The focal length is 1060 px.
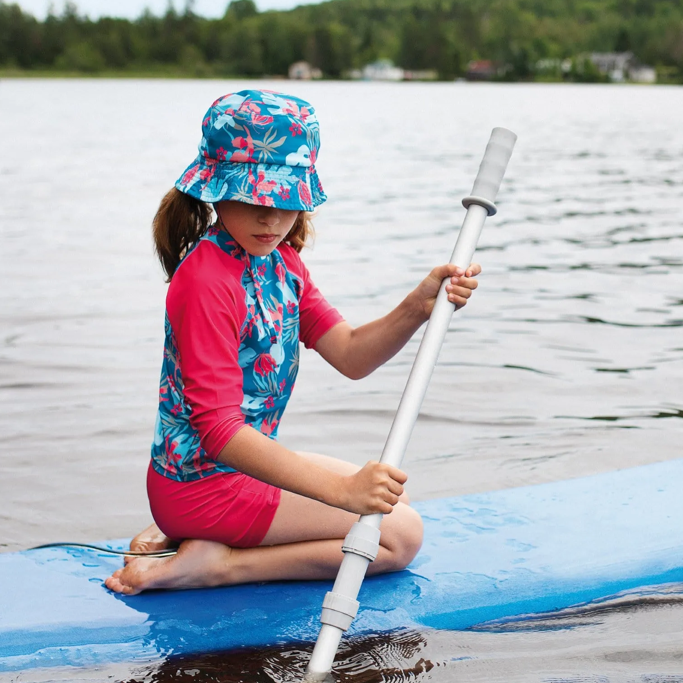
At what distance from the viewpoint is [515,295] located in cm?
746

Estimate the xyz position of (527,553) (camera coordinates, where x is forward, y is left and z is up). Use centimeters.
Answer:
(287, -50, -57)

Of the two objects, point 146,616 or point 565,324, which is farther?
point 565,324

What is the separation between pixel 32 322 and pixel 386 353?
434cm

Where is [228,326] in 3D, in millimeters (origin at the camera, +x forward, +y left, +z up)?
(2408, 257, 34)

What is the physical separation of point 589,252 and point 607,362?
3.70 metres

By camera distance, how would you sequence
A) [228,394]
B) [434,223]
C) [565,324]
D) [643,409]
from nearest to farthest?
[228,394] → [643,409] → [565,324] → [434,223]

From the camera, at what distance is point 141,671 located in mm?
2436

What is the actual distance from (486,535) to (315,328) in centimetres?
76

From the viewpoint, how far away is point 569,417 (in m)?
4.80

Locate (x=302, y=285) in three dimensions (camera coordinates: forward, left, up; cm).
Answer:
(274, 10, 14)

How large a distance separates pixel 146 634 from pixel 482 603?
2.72 feet

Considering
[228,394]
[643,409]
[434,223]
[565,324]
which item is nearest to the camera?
[228,394]

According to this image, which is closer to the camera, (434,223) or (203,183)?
(203,183)

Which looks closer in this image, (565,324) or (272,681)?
(272,681)

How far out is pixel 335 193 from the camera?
14.5 metres

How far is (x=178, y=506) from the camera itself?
8.49ft

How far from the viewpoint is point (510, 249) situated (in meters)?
9.52

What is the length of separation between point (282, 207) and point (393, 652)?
3.56 ft

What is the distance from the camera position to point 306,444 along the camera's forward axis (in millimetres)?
4498

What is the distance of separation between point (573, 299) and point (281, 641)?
517cm

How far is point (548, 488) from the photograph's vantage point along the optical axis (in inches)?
131

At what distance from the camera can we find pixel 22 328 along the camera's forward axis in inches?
254
